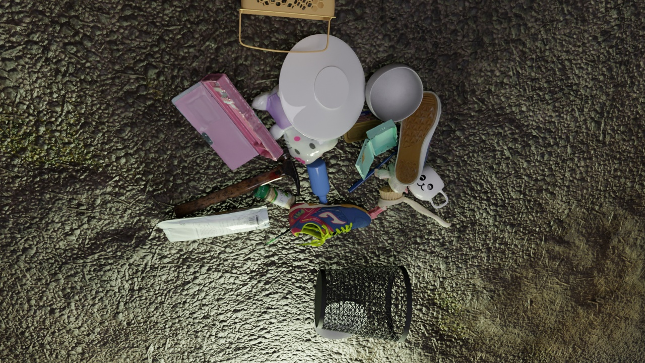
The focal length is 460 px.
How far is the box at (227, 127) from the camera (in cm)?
106.2
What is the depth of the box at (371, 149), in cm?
109.7
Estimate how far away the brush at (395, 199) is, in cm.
128.5
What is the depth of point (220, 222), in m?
1.16
